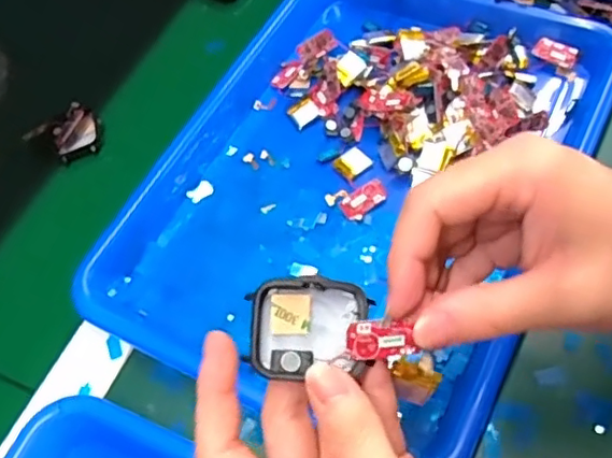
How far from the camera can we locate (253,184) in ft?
1.409

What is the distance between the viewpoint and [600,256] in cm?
21.6

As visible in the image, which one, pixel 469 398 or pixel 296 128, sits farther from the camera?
pixel 296 128

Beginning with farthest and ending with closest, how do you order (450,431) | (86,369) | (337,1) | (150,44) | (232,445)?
(150,44), (337,1), (86,369), (450,431), (232,445)

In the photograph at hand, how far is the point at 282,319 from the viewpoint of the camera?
0.244 m

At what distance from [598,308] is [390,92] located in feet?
0.784

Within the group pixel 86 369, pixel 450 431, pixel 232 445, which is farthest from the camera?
pixel 86 369

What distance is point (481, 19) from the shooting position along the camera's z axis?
1.490 feet

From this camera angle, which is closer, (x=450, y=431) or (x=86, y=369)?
(x=450, y=431)

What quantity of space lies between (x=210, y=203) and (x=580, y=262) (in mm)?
267

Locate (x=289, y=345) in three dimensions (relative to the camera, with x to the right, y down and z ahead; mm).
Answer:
(-6, 45, 242)

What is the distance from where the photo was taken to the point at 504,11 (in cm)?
44.2

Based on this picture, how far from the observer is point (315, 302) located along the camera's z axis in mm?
248

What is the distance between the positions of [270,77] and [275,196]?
108 mm

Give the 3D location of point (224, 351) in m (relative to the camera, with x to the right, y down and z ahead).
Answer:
(-0.030, 0.045, 0.233)

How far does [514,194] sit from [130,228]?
0.902 feet

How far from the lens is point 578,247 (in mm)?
217

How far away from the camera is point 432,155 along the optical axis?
397 mm

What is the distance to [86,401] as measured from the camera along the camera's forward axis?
34.3cm

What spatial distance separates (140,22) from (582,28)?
137.5 cm

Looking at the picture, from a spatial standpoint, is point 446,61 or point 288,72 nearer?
point 446,61

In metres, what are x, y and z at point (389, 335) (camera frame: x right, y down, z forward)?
(0.032, 0.040, 0.235)

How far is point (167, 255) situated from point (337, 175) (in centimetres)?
12.3
